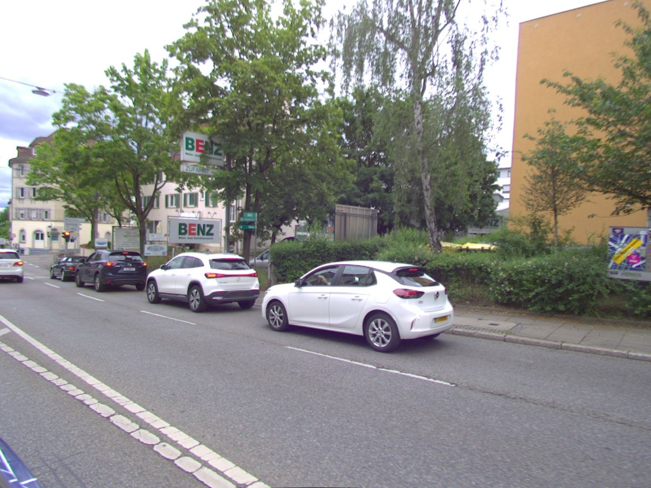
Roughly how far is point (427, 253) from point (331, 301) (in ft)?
15.4

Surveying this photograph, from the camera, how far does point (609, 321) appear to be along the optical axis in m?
8.20

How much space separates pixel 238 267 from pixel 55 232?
59.9 metres

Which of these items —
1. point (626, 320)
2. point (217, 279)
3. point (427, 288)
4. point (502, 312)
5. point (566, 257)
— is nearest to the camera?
point (427, 288)

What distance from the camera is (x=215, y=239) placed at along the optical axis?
113 ft

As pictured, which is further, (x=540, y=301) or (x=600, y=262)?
(x=540, y=301)

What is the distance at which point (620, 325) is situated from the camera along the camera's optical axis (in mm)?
7949

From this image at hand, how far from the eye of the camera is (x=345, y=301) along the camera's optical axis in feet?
22.9

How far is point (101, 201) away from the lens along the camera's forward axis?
1499 inches

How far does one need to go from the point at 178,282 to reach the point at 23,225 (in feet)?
206

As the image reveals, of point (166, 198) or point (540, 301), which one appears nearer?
point (540, 301)

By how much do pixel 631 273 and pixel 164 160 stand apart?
26.4 metres

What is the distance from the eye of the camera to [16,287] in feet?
54.9

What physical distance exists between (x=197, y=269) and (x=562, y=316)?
884cm

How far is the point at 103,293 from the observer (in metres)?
15.3

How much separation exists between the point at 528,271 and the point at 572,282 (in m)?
0.85

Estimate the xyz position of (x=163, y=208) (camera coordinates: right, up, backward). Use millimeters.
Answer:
(-18469, 3926, -45950)

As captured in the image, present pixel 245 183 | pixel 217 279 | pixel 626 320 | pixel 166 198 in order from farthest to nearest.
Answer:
pixel 166 198, pixel 245 183, pixel 217 279, pixel 626 320

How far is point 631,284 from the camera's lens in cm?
809

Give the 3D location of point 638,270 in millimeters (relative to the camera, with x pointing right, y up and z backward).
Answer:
(6076, -490, -7993)

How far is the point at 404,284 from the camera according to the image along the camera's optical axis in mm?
6477

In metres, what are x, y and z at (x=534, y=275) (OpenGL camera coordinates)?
(4.55, -0.66, -8.92)

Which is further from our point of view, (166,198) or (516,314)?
(166,198)
